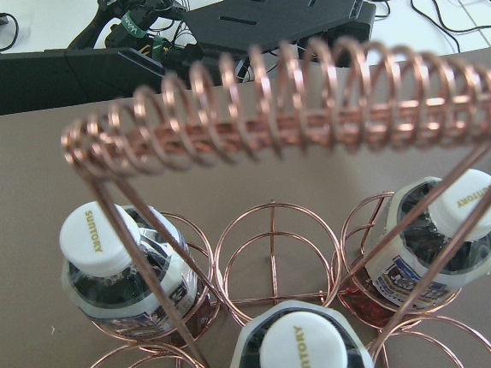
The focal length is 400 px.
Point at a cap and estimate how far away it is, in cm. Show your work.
Pixel: (90, 243)
Edge pixels: (71, 214), (110, 276)
Span in the image = √((110 - 71)² + (276 - 214)²) = 73 px
Physical span ≈ 3.2 cm
Distance = focal length · physical span / span in the image = 400 · 3.2 / 73 = 17.5 cm
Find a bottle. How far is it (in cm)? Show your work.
Pixel: (299, 334)
Edge pixels: (240, 334), (355, 334)
Span in the image = 355 - 240 = 115 px
Physical span ≈ 4.2 cm
Distance = focal length · physical span / span in the image = 400 · 4.2 / 115 = 14.6 cm
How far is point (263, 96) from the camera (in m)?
0.088
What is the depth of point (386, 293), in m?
0.257
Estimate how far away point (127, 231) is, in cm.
9.4
